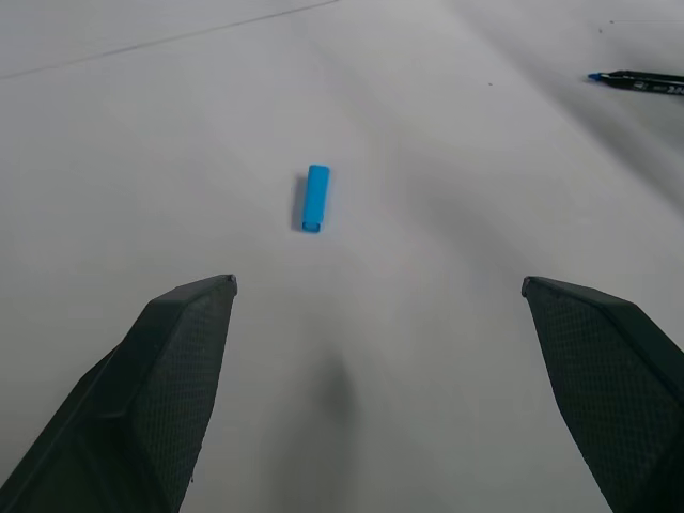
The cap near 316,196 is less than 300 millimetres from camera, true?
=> yes
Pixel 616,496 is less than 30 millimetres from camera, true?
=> no
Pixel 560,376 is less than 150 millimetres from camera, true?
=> yes
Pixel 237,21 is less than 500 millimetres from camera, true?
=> yes
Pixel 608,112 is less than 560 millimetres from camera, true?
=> yes
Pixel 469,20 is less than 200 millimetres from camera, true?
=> no
